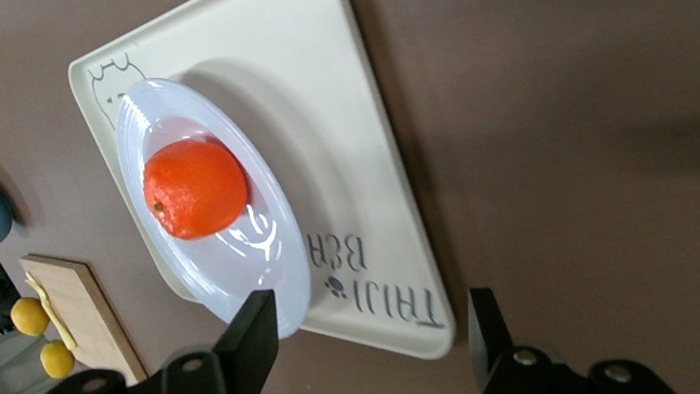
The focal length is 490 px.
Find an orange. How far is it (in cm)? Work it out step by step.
Position in the image: (196, 187)
Endpoints: (173, 144), (217, 231)
Span in pixels = √((217 - 173)² + (231 - 144)²) = 97 px
True span ≈ 7.1 cm
Depth = focal length × true span / span in pixels = 490 × 7.1 / 97 = 35.9 cm
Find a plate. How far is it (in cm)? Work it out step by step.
Position in the image: (255, 254)
Endpoints: (132, 87), (294, 330)
Span in pixels = √((294 - 132)² + (330 - 87)²) = 292 px
True span ≈ 22.8 cm
Depth = focal length × true span / span in pixels = 490 × 22.8 / 292 = 38.3 cm
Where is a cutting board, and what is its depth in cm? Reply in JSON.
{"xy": [79, 303], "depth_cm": 79.1}
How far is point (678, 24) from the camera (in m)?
0.18
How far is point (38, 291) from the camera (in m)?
0.92
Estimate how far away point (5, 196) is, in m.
0.86
